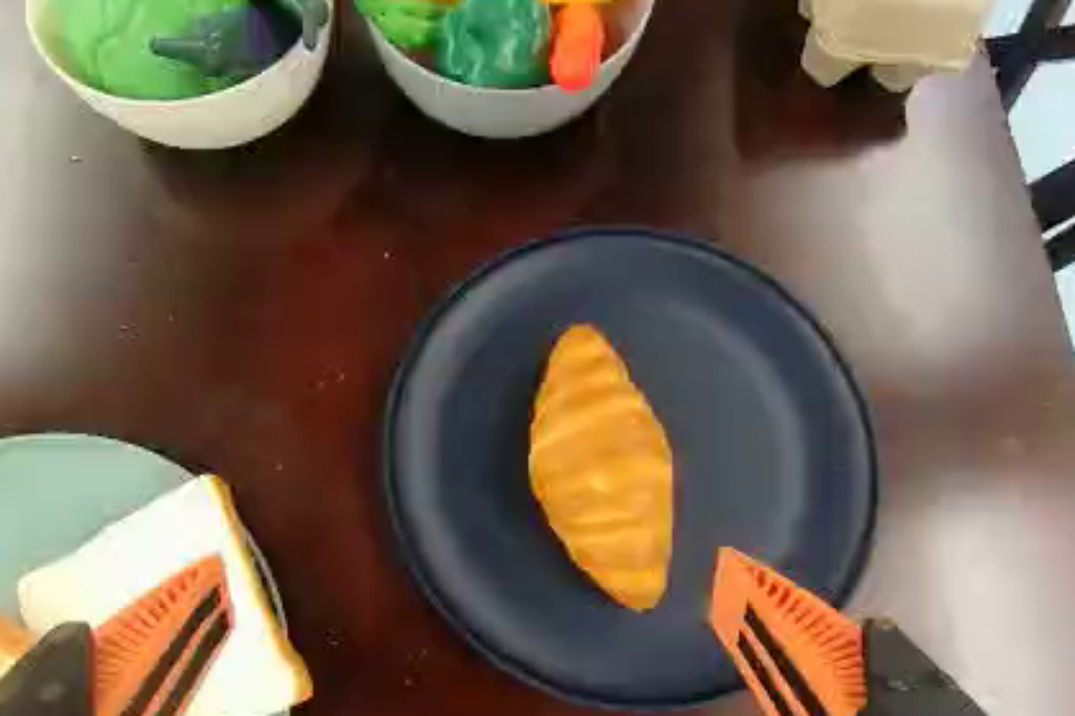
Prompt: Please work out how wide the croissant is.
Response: 0.066 m

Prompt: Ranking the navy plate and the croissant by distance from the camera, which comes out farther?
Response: the navy plate

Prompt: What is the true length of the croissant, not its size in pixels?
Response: 0.126 m

